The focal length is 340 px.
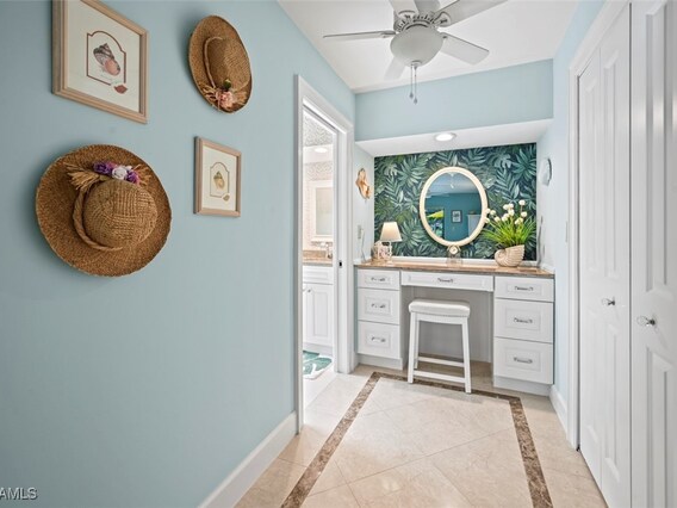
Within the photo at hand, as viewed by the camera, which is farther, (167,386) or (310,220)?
(310,220)

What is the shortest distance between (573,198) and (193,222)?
6.62ft

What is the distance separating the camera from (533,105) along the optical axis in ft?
8.56

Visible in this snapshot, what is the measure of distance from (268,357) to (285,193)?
933 mm

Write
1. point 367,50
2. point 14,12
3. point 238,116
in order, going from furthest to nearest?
point 367,50
point 238,116
point 14,12

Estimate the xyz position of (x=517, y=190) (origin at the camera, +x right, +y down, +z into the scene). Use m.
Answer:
(1.65, -0.59, 3.16)

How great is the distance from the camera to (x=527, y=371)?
2591mm

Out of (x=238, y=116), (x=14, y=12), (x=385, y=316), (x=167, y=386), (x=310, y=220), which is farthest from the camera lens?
(x=310, y=220)

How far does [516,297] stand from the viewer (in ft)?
8.56

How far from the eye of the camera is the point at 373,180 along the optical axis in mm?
3694

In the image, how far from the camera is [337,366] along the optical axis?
3061 mm

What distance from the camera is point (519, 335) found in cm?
261

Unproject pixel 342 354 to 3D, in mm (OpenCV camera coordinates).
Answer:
(35, 895, 3049)

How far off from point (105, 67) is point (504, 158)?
3160 mm

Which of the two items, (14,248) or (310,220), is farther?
(310,220)

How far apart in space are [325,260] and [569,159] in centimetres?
242

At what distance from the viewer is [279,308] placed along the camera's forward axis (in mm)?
1977

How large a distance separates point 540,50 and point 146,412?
3139mm

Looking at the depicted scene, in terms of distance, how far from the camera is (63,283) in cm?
93

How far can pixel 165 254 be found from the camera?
1.24 m

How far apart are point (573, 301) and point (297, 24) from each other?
91.9 inches

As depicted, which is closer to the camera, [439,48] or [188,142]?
[188,142]

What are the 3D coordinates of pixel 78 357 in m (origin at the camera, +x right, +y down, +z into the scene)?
(-0.74, 0.29, 0.96)
